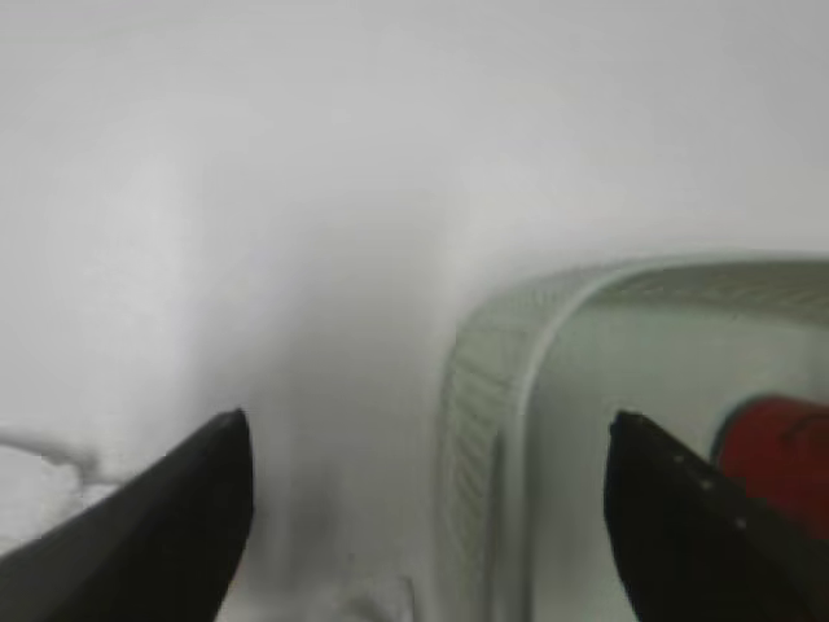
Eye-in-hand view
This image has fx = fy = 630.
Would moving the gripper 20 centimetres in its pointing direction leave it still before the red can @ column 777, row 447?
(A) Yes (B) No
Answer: (B)
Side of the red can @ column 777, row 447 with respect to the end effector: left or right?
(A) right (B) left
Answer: (A)
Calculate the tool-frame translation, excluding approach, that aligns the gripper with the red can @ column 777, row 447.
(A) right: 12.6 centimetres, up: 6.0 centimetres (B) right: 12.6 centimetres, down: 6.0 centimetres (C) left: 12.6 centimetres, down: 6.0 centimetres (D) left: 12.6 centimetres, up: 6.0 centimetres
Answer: (B)
